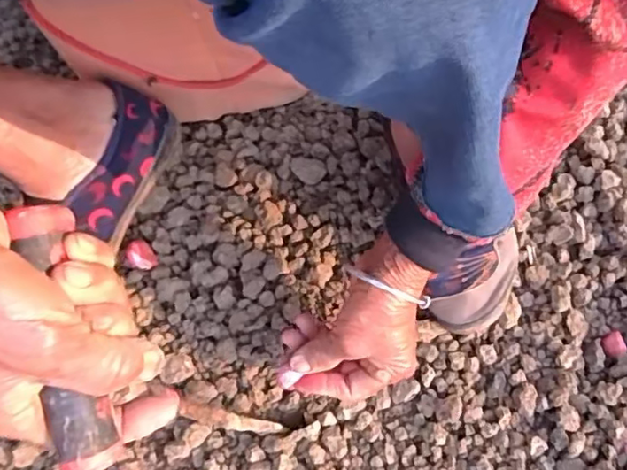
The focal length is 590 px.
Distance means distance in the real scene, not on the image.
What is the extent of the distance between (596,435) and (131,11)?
0.490m

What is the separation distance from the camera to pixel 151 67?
0.537 meters

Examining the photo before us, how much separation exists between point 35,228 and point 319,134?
352 millimetres

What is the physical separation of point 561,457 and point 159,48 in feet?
1.522

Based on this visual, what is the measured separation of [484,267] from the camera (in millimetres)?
473

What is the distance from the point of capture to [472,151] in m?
0.215

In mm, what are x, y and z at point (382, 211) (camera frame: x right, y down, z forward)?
(67, -20, 538)

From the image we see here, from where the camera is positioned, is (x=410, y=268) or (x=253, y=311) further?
(x=253, y=311)

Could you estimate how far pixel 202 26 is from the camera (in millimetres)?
509

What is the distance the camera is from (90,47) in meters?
0.520

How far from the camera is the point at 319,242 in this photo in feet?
1.791

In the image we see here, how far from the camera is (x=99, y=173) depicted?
511mm

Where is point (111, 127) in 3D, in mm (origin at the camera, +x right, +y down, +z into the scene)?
(-151, -81, 513)

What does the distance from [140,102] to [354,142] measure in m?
0.187

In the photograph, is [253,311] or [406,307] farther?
[253,311]

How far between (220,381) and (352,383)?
0.127m

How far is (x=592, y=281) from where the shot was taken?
0.481 m

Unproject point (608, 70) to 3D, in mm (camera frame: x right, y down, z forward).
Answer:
(163, -90, 306)

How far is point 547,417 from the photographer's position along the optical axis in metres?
0.448

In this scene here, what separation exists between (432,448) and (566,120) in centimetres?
27.4
